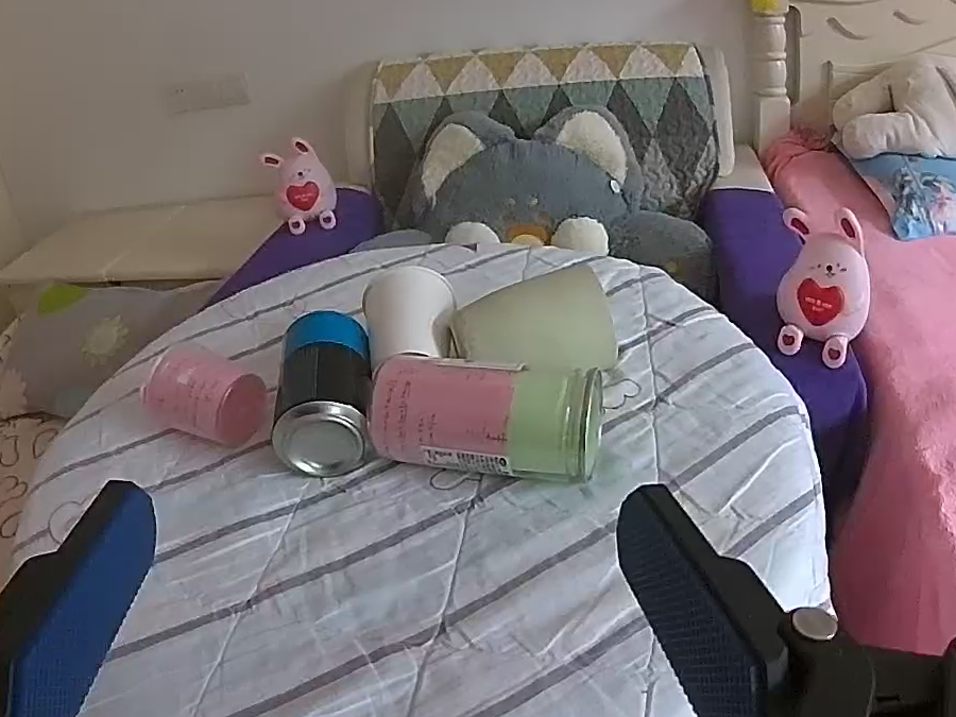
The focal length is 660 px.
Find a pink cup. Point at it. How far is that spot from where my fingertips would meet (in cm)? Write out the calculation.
Where the fingertips would meet: pixel (387, 498), depth ≈ 12.9 cm
Pink cup: pixel (195, 392), depth ≈ 43.6 cm
Ahead = object depth − fingertip depth = 43.6 − 12.9 = 30.7 cm
Right of the fingertips ≈ -12.9 cm
Down from the fingertips ≈ 1.5 cm
Total distance = √(ahead² + right² + down²) = √(30.7² + (-12.9)² + 1.5²) = 33.3 cm
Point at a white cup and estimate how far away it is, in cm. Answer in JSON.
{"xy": [408, 305], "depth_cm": 46.8}
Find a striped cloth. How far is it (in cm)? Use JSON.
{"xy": [368, 694], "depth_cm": 27.3}
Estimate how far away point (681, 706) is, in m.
0.232
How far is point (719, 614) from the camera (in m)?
0.073
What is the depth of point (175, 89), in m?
1.587
